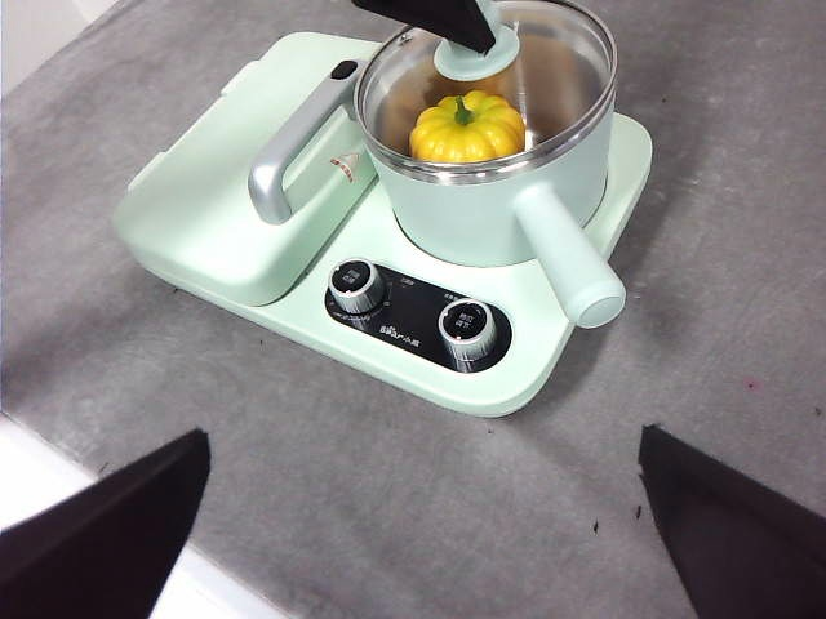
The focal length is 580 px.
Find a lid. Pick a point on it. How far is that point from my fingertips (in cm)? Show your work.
Where the fingertips would meet: pixel (428, 447), depth ≈ 12.3 cm
Lid: pixel (560, 78), depth ≈ 37.3 cm
Ahead = object depth − fingertip depth = 37.3 − 12.3 = 25.0 cm
Right of the fingertips ≈ 8.7 cm
Down from the fingertips ≈ -17.6 cm
Distance = √(ahead² + right² + down²) = √(25.0² + 8.7² + (-17.6)²) = 31.8 cm
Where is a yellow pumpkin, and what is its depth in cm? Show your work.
Position in the image: (471, 128)
Opposite edges: (416, 126), (524, 126)
Apparent size = 524 − 416 = 108 px
Real size ≈ 7.4 cm
Distance = focal length × real size / apparent size = 580 × 7.4 / 108 = 39.7 cm
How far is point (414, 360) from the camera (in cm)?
35.6
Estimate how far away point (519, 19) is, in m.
0.371
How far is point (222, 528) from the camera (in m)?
0.383
